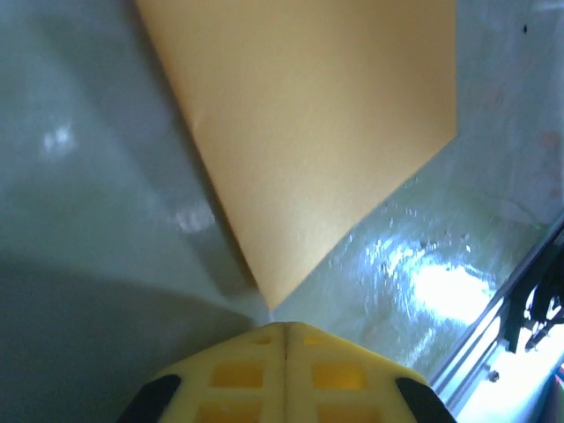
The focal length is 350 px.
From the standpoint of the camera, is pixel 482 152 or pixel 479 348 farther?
pixel 479 348

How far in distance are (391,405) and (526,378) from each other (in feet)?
1.60

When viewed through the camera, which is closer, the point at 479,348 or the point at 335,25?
the point at 335,25

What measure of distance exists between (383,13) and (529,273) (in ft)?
0.88

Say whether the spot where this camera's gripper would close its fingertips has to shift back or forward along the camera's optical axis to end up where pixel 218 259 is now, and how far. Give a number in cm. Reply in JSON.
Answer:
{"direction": "back", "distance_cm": 1.9}

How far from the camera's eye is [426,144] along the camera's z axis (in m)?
0.12

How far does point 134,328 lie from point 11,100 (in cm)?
4.4

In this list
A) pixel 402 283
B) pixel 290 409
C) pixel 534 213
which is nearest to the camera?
pixel 290 409

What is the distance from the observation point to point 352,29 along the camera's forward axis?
0.08 m

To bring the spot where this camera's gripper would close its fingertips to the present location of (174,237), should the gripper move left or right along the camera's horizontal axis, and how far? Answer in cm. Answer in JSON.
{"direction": "left", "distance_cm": 2.2}

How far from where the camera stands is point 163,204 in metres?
0.06

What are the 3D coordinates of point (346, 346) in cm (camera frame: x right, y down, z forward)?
(1.4, 3.0, 7.6)

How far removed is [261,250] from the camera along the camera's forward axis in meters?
0.08

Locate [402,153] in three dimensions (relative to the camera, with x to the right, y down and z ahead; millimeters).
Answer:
(39, -18, 111)

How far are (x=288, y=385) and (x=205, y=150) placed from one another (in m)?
0.05

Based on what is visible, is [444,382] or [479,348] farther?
[479,348]

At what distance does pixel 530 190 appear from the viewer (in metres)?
0.22

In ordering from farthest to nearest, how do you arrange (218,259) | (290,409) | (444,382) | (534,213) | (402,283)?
(534,213) → (444,382) → (402,283) → (218,259) → (290,409)

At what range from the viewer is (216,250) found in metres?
0.07

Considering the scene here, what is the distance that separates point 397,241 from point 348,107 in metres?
0.06

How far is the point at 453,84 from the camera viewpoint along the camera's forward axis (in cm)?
12.0

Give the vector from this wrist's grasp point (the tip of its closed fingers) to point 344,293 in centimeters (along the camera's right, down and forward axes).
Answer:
(1.9, -0.4, 1.6)

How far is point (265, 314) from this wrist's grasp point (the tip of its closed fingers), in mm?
8

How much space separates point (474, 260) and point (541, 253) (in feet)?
0.49

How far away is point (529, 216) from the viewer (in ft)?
0.76

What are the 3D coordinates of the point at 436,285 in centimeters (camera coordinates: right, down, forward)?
(7.1, 3.4, 15.9)

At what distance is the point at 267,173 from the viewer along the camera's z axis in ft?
0.25
